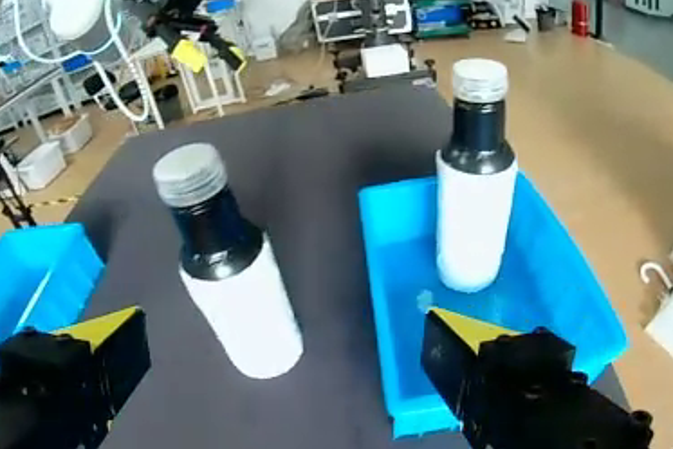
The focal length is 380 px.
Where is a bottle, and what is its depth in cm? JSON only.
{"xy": [228, 269], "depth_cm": 22.5}
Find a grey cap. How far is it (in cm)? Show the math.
Pixel: (192, 174)
Endpoints: (158, 187), (222, 162)
Span in pixels = √((222 − 158)² + (187 − 162)²) = 69 px
True span ≈ 3.9 cm
Depth = focal length × true span / span in pixels = 380 × 3.9 / 69 = 21.5 cm
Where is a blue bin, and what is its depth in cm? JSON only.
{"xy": [545, 287], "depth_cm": 28.3}
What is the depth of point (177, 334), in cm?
34.2
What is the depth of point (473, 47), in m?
3.156
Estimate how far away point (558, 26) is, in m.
3.428
